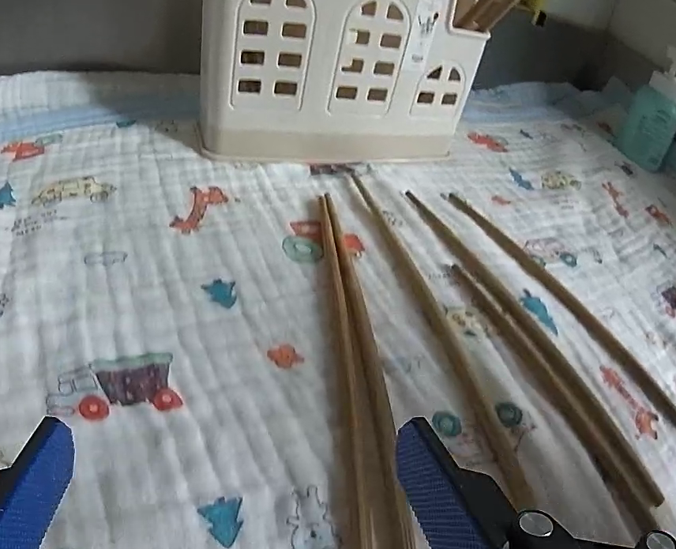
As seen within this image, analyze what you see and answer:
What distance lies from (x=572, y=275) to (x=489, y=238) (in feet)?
0.213

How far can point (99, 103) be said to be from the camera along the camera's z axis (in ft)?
1.050

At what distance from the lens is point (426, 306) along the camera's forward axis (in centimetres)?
24.3

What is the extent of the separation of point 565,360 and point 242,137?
231 mm

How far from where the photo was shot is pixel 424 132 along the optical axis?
1.117 ft

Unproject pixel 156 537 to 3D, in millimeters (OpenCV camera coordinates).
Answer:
(-57, 88, 137)

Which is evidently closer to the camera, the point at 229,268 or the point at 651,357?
the point at 229,268

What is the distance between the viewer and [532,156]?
1.388ft

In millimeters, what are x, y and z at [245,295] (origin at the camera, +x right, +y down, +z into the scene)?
(-43, 10, 224)

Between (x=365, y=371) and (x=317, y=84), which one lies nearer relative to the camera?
(x=365, y=371)

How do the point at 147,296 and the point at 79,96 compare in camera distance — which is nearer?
the point at 147,296

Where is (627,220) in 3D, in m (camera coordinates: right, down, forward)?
(0.267, -0.050, 0.385)

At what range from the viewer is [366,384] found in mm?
204

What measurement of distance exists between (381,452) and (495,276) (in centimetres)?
13.1

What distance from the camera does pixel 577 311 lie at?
0.272 metres

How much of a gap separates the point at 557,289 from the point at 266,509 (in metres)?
0.216

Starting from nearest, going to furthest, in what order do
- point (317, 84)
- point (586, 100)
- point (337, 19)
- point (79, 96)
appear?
point (337, 19)
point (317, 84)
point (79, 96)
point (586, 100)

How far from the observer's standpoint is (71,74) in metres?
0.311

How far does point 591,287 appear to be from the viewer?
0.297 meters

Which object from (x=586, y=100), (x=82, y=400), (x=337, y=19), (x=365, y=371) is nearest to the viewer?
(x=82, y=400)

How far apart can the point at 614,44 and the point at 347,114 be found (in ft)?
1.819

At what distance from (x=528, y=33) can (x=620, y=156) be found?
178 mm

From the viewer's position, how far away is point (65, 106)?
30.9 centimetres
